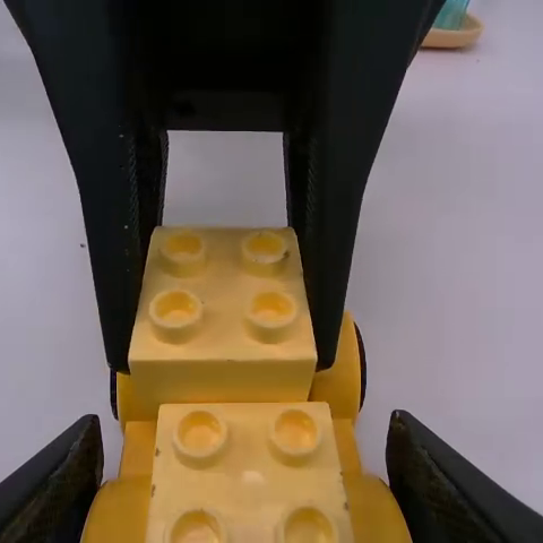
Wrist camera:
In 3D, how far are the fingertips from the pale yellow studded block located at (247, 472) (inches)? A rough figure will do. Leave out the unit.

1

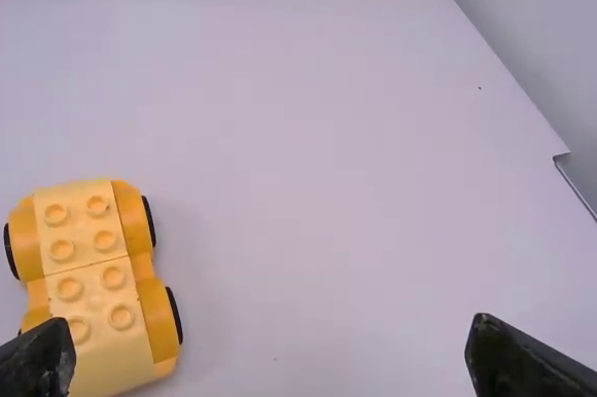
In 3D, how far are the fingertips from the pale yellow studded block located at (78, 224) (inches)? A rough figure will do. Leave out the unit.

4

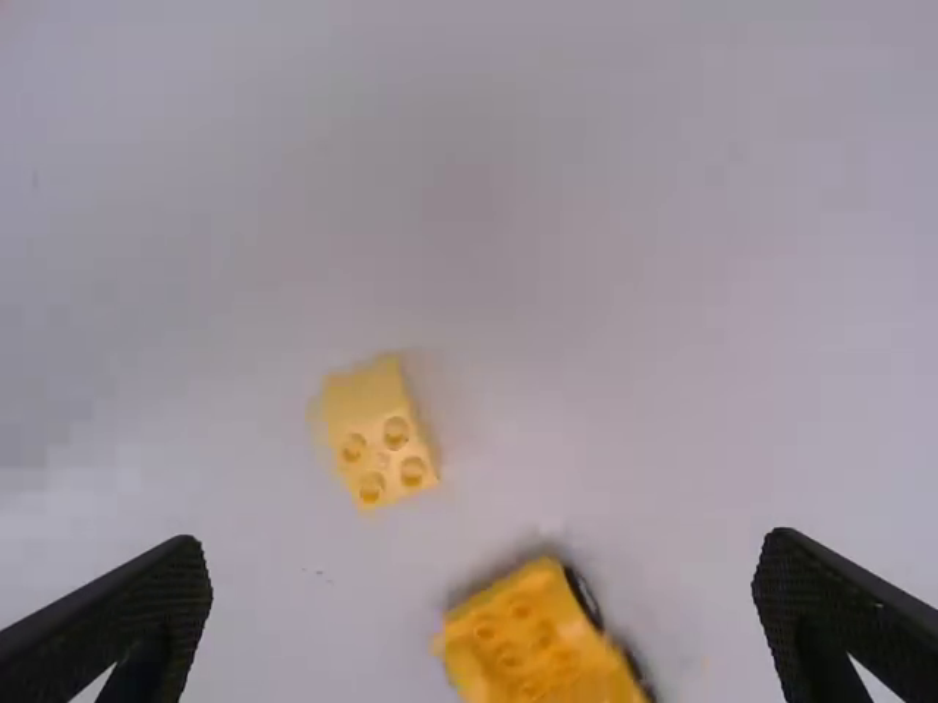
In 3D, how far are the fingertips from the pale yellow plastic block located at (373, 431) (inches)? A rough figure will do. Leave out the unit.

5

